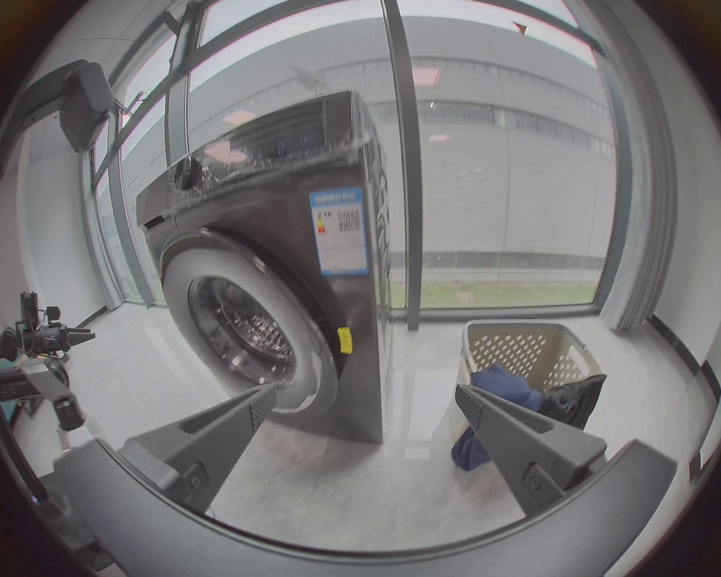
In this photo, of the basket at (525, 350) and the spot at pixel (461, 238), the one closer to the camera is the basket at (525, 350).
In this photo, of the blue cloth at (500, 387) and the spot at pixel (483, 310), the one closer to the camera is the blue cloth at (500, 387).
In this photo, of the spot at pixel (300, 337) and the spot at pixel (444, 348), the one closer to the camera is the spot at pixel (300, 337).
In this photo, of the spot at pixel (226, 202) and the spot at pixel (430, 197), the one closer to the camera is the spot at pixel (226, 202).
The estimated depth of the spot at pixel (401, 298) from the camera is 44.7 inches.
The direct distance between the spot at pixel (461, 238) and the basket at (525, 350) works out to 25.3 inches.
